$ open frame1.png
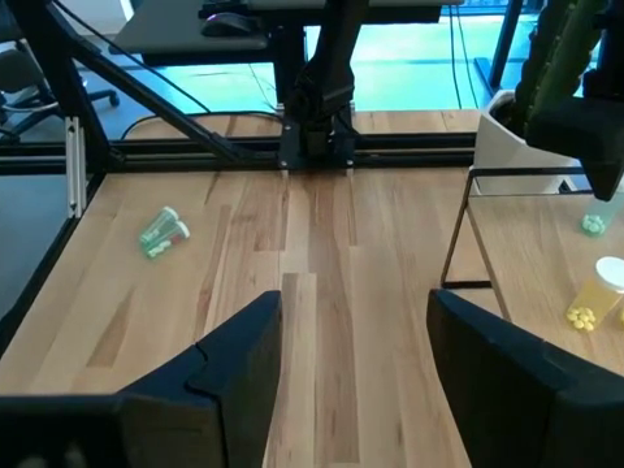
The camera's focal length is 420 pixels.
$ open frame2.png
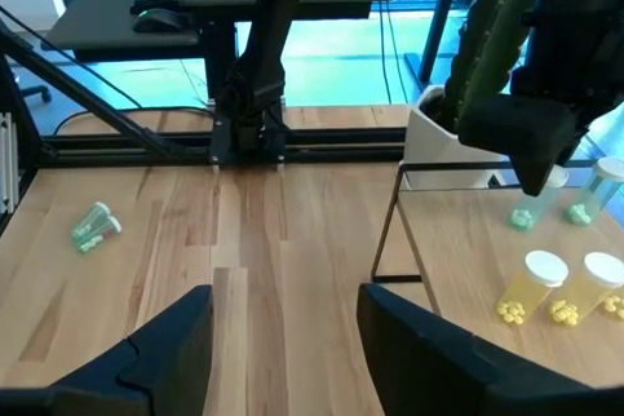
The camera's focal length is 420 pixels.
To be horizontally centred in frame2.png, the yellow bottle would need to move left.
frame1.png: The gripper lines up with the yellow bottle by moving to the right.
